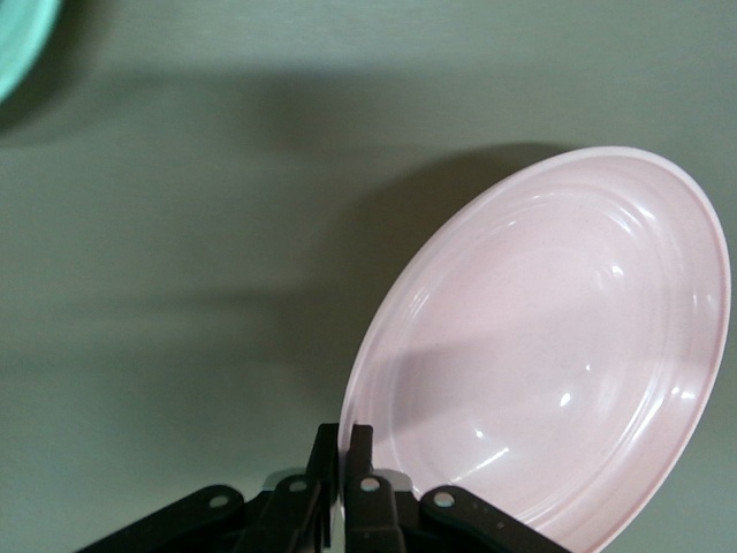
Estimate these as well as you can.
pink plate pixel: (552, 345)
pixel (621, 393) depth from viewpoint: 8.8 in
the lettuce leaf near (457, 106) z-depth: no lettuce leaf visible
